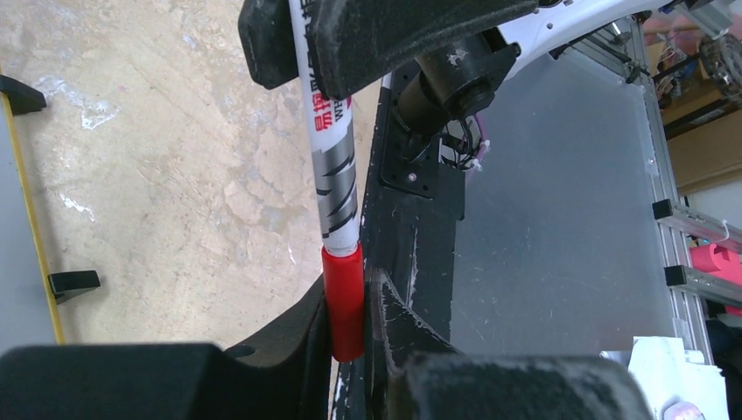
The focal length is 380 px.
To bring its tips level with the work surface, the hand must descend 19.9 centimetres.
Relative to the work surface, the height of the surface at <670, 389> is 1.9 centimetres.
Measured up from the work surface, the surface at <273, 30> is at 28.0 centimetres.
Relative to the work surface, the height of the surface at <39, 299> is 3.0 centimetres.
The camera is 33.6 centimetres above the work surface.
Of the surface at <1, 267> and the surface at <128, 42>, the surface at <128, 42> is lower.
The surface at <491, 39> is 14.3 centimetres above the work surface.
